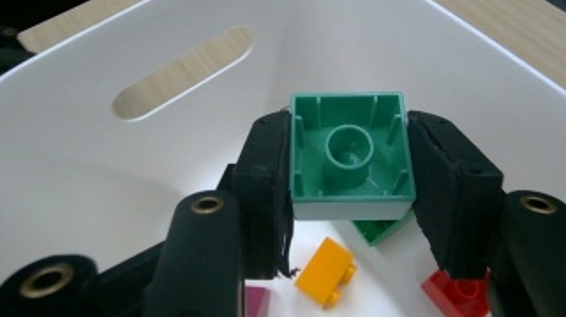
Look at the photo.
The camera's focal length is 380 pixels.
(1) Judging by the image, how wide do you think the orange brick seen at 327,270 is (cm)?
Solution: 3.1 centimeters.
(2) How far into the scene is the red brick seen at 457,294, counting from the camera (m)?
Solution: 0.205 meters.
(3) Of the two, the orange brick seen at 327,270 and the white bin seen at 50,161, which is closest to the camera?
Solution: The white bin.
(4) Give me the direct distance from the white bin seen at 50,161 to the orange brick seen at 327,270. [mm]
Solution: 147 millimeters.
